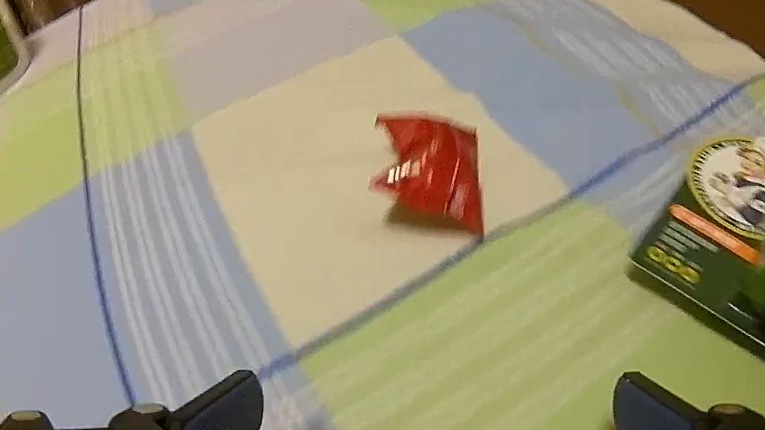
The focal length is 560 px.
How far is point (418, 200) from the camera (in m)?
0.23
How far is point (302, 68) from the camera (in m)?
0.33
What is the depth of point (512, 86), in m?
0.30
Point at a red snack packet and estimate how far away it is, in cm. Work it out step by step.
Position in the image: (435, 171)
Endpoints: (384, 170), (477, 177)
Apparent span = √((477 - 384)² + (177 - 170)²) = 93 px
Physical span ≈ 4.1 cm
Distance from the camera = focal length · physical span / apparent span = 560 · 4.1 / 93 = 24.7 cm
